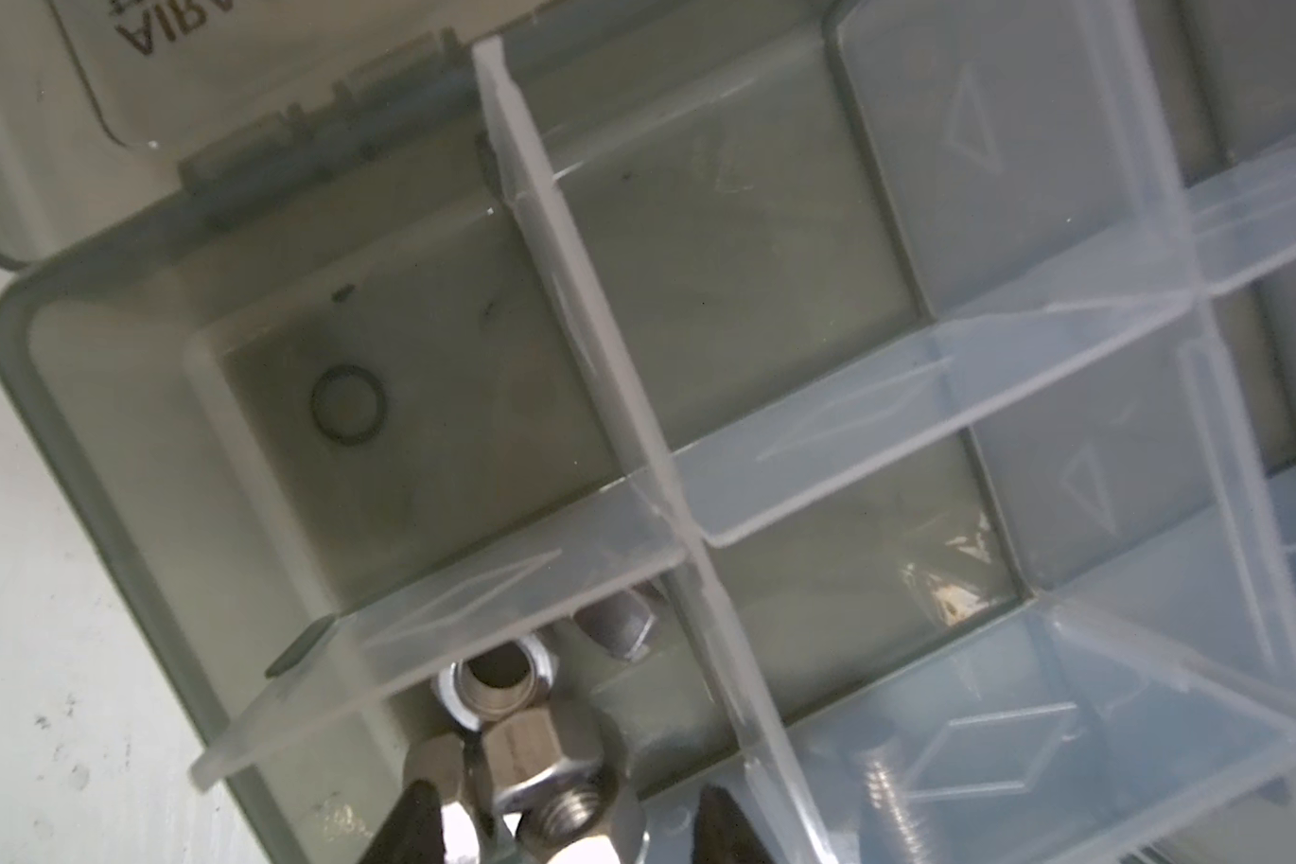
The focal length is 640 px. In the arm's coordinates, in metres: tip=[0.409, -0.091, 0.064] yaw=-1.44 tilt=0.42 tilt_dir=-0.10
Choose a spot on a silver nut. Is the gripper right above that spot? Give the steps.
Silver nut: pixel (582, 834)
Where the gripper would land: (558, 734)
Gap right in the image ≈ 0.005 m
Gap up in the image ≈ -0.018 m
Image right, in the arm's axes = (cos(yaw), sin(yaw)) = (cos(-1.44), sin(-1.44)) = (0.130, -0.991)
Image up, in the arm's axes = (-sin(yaw), cos(yaw)) = (0.991, 0.130)
Move = gap right × image right + gap up × image up = 0.005 × (0.130, -0.991) + (-0.018) × (0.991, 0.130) = (-0.017, -0.007) m
Target = tip + move = (0.409, -0.091) + (-0.017, -0.007) = (0.392, -0.098) m
Length of the move = √((-0.017)² + (-0.007)²) = 0.018 m
Lined up (within 0.02 m)? 0.018 < 0.02, so yes
